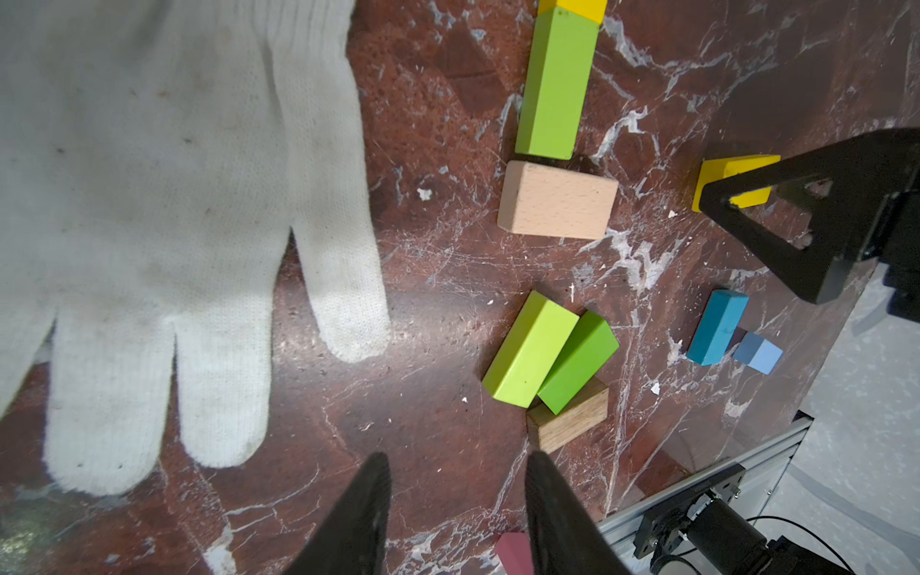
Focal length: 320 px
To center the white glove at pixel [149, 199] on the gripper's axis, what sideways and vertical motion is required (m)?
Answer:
left 0.093 m; up 0.066 m
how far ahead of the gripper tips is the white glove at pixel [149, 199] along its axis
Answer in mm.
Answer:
36 mm
